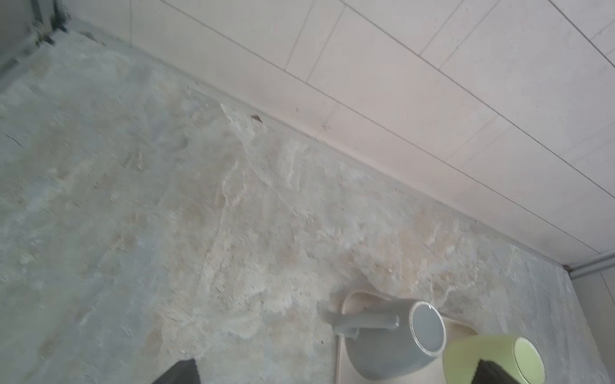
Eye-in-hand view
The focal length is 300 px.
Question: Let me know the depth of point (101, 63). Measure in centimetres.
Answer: Approx. 42.1 centimetres.

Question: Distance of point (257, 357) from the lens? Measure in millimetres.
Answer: Approx. 316 millimetres.

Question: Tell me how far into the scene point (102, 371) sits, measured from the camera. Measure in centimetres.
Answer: Approx. 26.4 centimetres.

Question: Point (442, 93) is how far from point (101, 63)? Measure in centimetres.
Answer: Approx. 48.2 centimetres.

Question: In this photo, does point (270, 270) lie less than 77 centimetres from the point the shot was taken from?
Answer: Yes.

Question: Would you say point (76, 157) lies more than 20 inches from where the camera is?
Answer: No.

